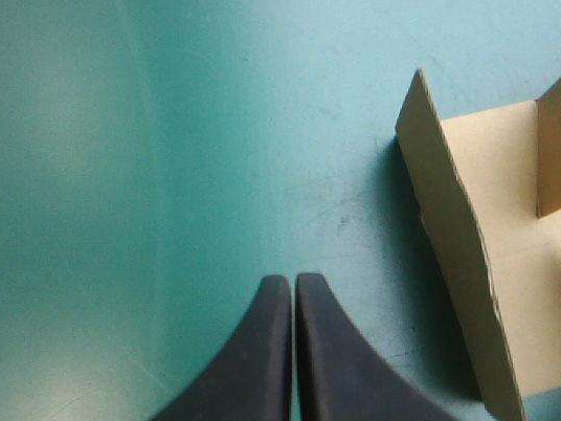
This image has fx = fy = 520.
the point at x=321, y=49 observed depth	0.36 m
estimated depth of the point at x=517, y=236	0.32 m
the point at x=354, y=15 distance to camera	0.37 m
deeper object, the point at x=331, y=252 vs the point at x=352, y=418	the point at x=331, y=252
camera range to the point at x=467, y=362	0.32 m
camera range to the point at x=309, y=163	0.35 m
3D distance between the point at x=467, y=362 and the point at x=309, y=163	0.16 m
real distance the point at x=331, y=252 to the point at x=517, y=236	0.12 m
